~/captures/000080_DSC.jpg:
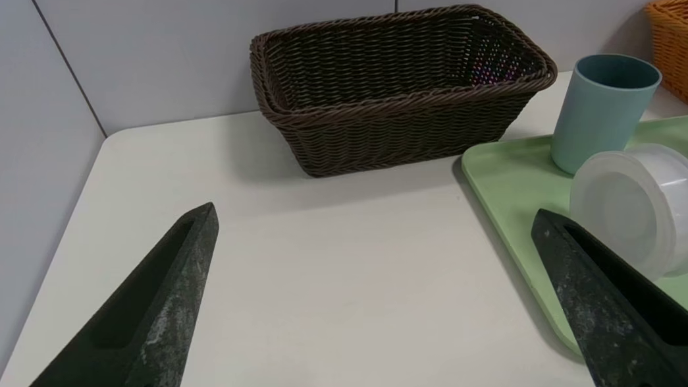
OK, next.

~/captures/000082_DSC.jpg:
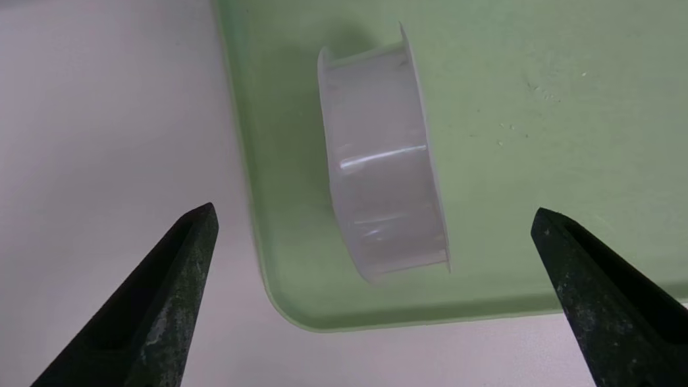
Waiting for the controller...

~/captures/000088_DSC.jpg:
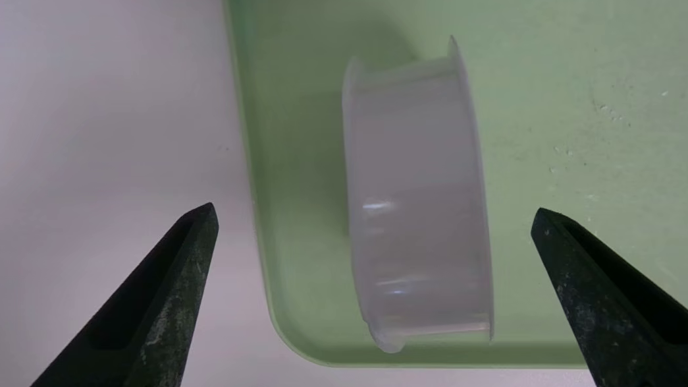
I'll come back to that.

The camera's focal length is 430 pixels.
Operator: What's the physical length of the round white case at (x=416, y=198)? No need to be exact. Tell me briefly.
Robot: Measured along its longest side, the round white case at (x=416, y=198) is about 8 centimetres.
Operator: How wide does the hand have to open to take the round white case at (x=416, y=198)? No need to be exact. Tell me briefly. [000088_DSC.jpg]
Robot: To fit around the round white case at (x=416, y=198), the fingers should spread 3 centimetres.
